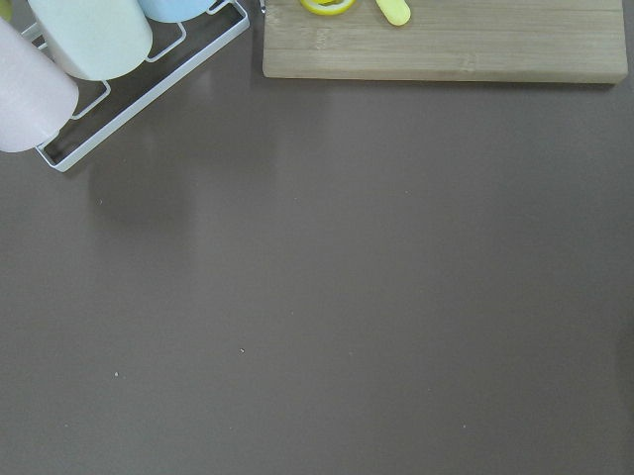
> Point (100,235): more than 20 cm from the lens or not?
Yes.
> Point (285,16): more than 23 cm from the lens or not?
Yes.
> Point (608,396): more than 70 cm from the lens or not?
No.
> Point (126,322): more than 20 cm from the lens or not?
Yes.
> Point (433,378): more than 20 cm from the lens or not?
Yes.
